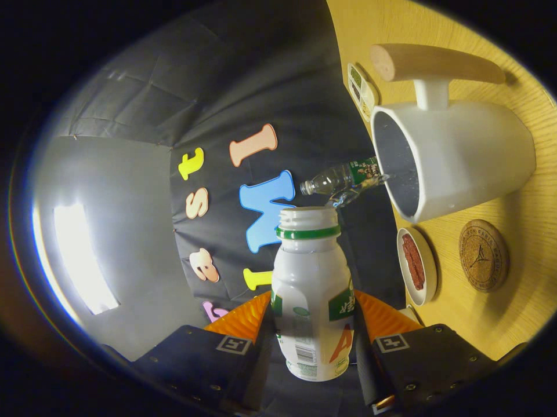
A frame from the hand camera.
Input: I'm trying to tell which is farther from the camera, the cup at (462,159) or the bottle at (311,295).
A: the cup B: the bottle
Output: B
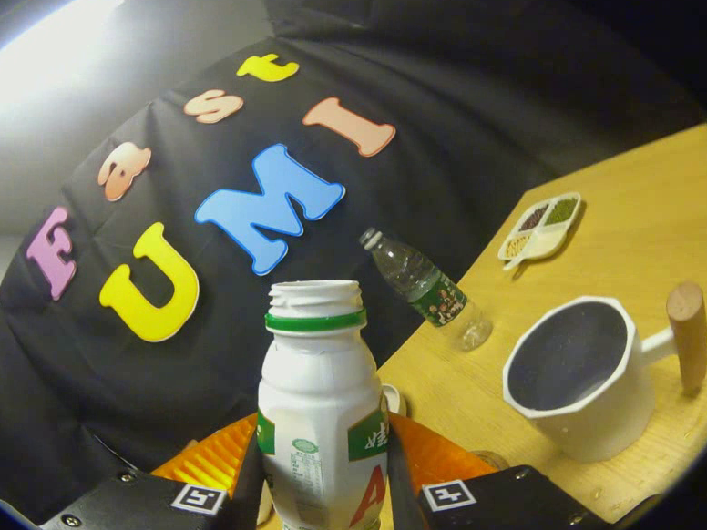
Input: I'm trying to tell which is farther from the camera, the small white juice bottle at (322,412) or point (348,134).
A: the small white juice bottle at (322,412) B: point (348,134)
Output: B
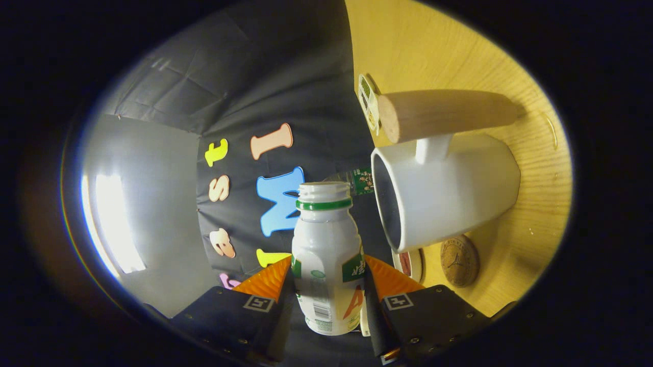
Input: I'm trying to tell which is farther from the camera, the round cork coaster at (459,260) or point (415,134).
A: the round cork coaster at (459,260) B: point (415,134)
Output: A
